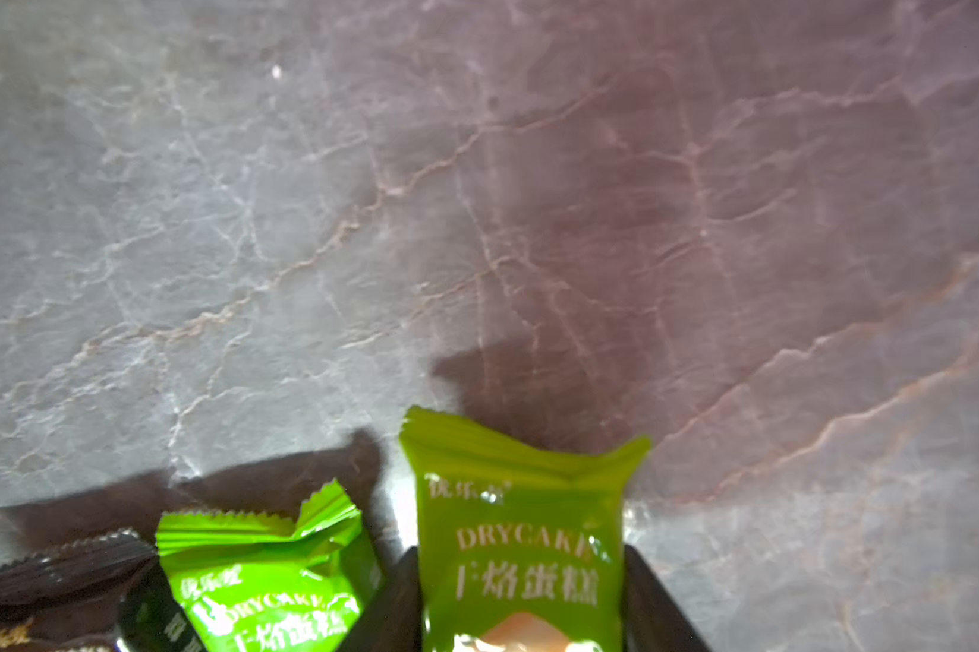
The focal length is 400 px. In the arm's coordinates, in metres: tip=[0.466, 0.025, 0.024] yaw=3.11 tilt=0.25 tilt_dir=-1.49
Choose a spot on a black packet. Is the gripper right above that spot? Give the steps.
Black packet: at (84, 632)
Where the gripper would land: (517, 574)
Offset right in the image ~ -0.105 m
Offset up in the image ~ -0.015 m
Image right, in the arm's axes = (cos(yaw), sin(yaw)) = (cos(3.11), sin(3.11)) = (-1.000, 0.032)
Image up, in the arm's axes = (-sin(yaw), cos(yaw)) = (-0.032, -1.000)
Move = offset right * image right + offset up * image up = -0.105 * (-1.000, 0.032) + (-0.015) * (-0.032, -1.000) = (0.105, 0.012) m
Goal = tip + move = (0.466, 0.025) + (0.105, 0.012) = (0.571, 0.037) m
Length of the move = sqrt(0.105**2 + 0.012**2) = 0.106 m
Lined up (within 0.02 m)? 0.106 >= 0.02, so no
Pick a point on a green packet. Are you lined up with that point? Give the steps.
Green packet: at (519, 509)
Where the gripper would land: (517, 574)
Offset right in the image ~ 0.001 m
Offset up in the image ~ 0.022 m
Image right, in the arm's axes = (cos(yaw), sin(yaw)) = (cos(3.11), sin(3.11)) = (-1.000, 0.032)
Image up, in the arm's axes = (-sin(yaw), cos(yaw)) = (-0.032, -1.000)
Move = offset right * image right + offset up * image up = 0.001 * (-1.000, 0.032) + 0.022 * (-0.032, -1.000) = (-0.002, -0.022) m
Goal = tip + move = (0.466, 0.025) + (-0.002, -0.022) = (0.464, 0.003) m
Length of the move = sqrt((-0.002)**2 + (-0.022)**2) = 0.022 m
Lined up (within 0.02 m)? 0.022 >= 0.02, so no
